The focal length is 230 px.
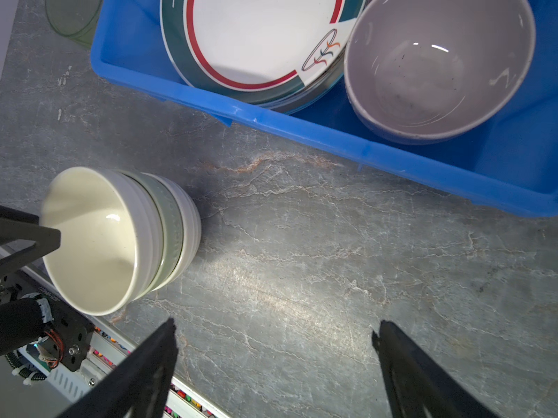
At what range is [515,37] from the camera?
0.15 meters

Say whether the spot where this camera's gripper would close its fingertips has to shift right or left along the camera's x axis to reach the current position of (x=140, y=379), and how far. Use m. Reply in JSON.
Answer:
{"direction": "left", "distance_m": 0.040}

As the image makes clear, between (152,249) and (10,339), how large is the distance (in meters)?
0.29

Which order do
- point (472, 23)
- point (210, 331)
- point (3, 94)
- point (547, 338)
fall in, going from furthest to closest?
point (3, 94), point (210, 331), point (547, 338), point (472, 23)

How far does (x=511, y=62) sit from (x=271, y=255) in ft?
0.79

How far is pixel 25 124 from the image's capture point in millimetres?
384

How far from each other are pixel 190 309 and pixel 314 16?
32.9 cm

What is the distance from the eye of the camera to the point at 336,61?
195 millimetres

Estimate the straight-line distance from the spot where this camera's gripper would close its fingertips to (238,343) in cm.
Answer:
21.6

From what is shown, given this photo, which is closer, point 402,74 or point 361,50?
point 361,50

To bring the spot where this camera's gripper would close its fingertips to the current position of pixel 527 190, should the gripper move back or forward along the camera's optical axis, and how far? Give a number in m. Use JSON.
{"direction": "forward", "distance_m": 0.029}

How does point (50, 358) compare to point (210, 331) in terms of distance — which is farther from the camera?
point (50, 358)

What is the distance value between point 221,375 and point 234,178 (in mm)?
223

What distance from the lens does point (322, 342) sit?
0.25 meters

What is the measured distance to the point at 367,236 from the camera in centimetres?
24.0

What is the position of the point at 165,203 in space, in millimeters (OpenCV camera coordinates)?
(-102, -5, 211)

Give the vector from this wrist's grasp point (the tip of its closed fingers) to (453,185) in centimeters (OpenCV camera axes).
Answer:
(10.0, -6.0, 3.8)

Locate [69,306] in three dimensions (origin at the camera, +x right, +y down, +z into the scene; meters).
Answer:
(-0.322, 0.140, 0.363)

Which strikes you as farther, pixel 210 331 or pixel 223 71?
pixel 210 331

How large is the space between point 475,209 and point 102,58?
363 millimetres

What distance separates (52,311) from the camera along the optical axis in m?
0.35

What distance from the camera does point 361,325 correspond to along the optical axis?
243 mm

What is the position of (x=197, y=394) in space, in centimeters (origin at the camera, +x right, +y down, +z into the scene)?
(-10.1, 21.6, 29.9)

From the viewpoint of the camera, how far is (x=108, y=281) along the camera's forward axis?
0.774 ft

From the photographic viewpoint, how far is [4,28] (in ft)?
1.27

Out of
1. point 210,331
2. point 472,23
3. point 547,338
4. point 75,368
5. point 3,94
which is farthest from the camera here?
point 3,94

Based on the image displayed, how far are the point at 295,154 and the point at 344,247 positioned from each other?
0.350ft
